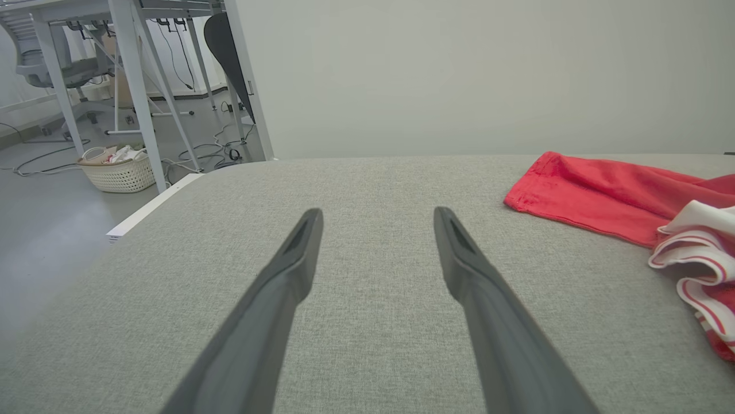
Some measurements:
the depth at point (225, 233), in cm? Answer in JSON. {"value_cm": 32.5}
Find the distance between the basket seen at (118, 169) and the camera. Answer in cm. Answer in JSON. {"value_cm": 111.2}
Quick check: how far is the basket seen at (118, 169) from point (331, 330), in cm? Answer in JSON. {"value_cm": 135.1}
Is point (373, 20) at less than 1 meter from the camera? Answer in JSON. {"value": true}
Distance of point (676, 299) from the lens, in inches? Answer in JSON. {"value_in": 8.4}
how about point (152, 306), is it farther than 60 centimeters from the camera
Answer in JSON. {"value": false}
